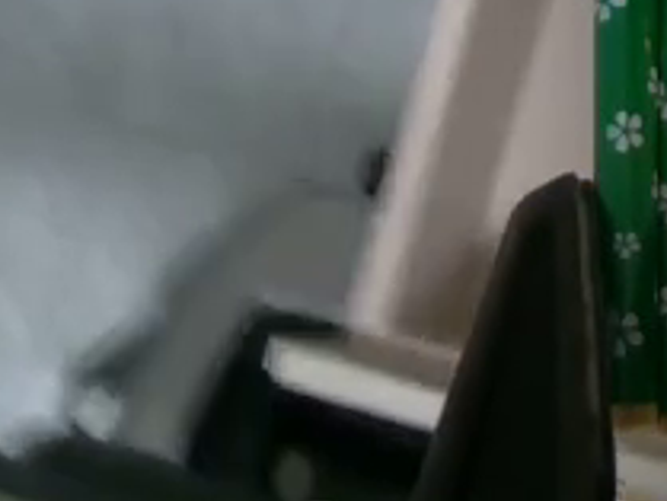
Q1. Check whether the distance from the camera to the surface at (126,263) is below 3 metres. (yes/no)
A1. yes

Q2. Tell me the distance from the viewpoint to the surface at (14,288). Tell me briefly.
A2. Roughly 1.4 metres.

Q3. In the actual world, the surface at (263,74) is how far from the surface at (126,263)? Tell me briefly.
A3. It comes to 0.3 metres.

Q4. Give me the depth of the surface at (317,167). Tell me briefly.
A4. The camera is 1.2 metres from the surface at (317,167).

